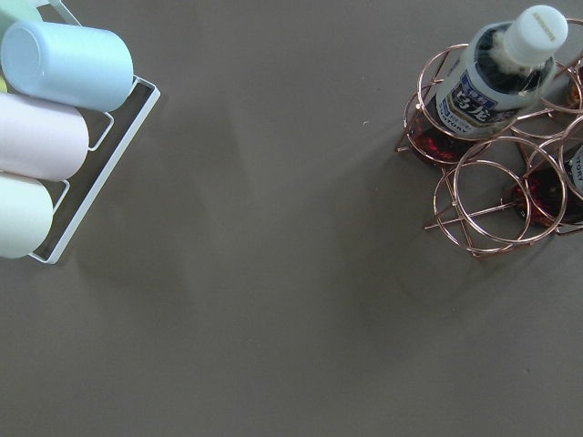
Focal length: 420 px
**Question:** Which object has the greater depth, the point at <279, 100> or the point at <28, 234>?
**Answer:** the point at <279, 100>

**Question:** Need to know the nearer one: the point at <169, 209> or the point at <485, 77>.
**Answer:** the point at <485, 77>

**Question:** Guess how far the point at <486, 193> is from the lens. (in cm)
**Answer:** 42 cm

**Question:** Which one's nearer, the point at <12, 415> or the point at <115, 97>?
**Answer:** the point at <115, 97>

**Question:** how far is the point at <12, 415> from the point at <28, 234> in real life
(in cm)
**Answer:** 22 cm

